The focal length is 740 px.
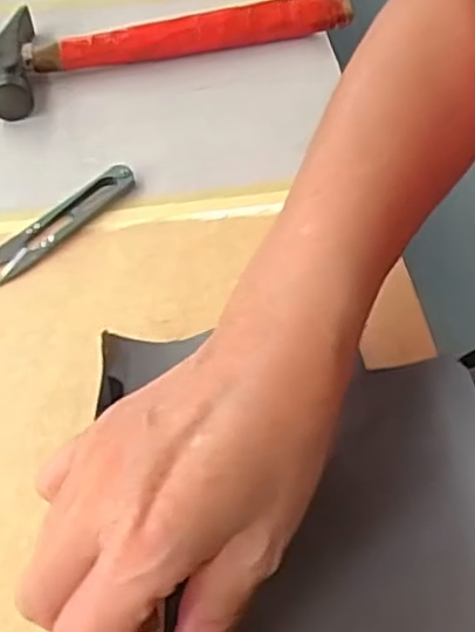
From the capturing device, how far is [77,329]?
366 mm

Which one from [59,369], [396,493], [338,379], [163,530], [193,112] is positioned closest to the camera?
[163,530]

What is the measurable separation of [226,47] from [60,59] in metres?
0.11

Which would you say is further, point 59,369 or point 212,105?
point 212,105

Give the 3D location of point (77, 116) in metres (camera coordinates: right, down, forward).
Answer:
(-0.101, -0.126, 0.456)

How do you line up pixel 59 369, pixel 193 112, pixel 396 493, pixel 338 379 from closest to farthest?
1. pixel 338 379
2. pixel 396 493
3. pixel 59 369
4. pixel 193 112

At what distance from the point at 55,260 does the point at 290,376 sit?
187 millimetres

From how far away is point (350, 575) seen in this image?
302mm

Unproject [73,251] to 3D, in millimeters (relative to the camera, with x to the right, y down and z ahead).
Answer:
(-89, -35, 397)

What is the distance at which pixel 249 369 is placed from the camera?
255mm

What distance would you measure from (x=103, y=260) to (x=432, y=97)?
0.19 meters

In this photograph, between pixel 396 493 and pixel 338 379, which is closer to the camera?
pixel 338 379

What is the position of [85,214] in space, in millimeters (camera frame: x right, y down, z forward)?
(-84, -56, 405)

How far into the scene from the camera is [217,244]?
397 millimetres

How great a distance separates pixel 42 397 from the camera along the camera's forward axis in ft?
1.14

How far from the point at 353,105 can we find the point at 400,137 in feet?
0.10

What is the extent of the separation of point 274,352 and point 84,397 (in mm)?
124

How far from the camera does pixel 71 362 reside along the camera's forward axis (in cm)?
35.6

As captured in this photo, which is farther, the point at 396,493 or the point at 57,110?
the point at 57,110

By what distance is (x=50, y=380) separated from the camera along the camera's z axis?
35.1 cm

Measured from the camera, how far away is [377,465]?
0.32 m

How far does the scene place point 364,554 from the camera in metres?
0.31

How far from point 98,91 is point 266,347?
0.923 ft
